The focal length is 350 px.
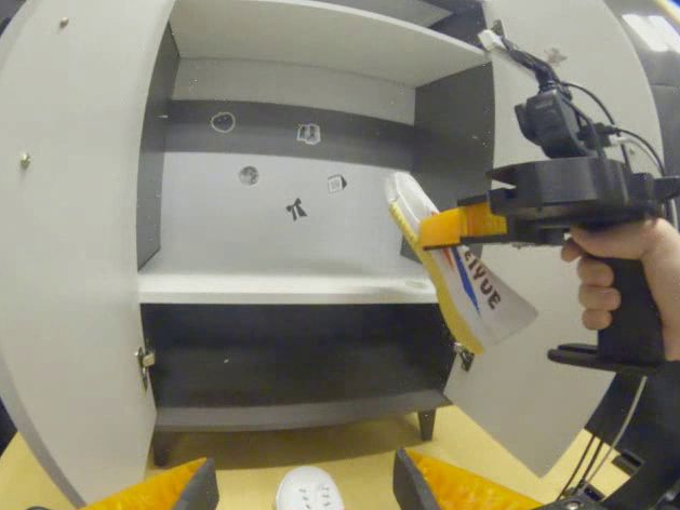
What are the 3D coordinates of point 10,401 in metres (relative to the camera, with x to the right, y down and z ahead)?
(-0.152, 0.074, 0.090)

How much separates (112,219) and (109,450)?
8.75 inches

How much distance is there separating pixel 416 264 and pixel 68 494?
0.63 meters

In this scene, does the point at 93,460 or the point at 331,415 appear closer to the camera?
the point at 93,460

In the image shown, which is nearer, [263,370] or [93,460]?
[93,460]

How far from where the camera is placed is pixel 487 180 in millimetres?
480

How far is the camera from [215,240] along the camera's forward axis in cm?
58.3

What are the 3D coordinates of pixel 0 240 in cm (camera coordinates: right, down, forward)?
(-13.6, -1.2, 8.9)

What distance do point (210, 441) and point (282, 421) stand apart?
0.560 ft

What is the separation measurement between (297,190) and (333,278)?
0.757 feet

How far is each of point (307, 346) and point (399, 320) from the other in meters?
0.20

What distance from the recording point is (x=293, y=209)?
2.015ft

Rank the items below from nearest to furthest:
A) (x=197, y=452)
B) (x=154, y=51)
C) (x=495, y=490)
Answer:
(x=495, y=490), (x=154, y=51), (x=197, y=452)

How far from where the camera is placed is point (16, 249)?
0.10 meters

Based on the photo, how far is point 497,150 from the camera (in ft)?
1.50

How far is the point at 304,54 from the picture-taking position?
1.715 ft

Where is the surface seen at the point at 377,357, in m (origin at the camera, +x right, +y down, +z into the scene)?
(0.076, 0.218, 0.628)

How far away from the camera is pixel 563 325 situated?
0.36 meters

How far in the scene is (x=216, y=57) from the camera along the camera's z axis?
51.0 cm

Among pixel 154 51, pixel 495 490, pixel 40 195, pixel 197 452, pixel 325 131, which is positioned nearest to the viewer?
pixel 495 490

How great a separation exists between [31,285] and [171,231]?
0.46 meters

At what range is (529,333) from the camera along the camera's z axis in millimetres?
402

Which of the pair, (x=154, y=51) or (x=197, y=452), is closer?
(x=154, y=51)
